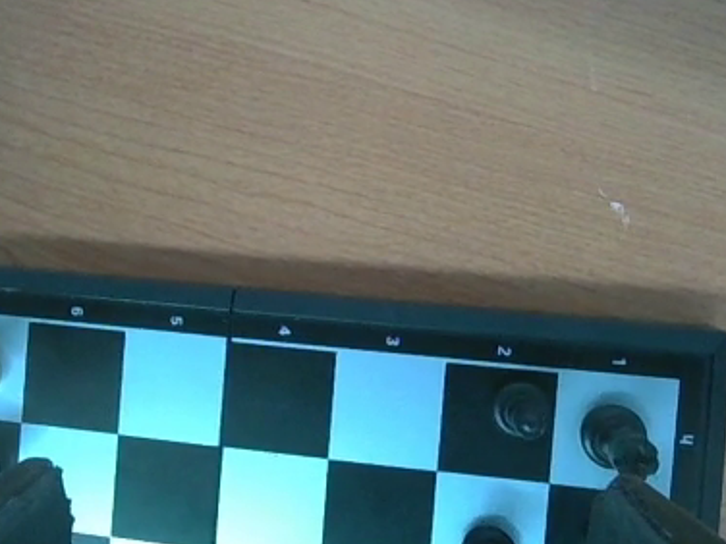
Input: Depth of the board near (290, 313) from the viewer?
(A) 91 millimeters
(B) 223 millimeters
(C) 142 millimeters
Output: (B)
Input: Q: lateral offset of the board near (290, 313) from the end effector's fingertips. Give it in mm. A rough figure will do.
Output: Left: 14 millimeters
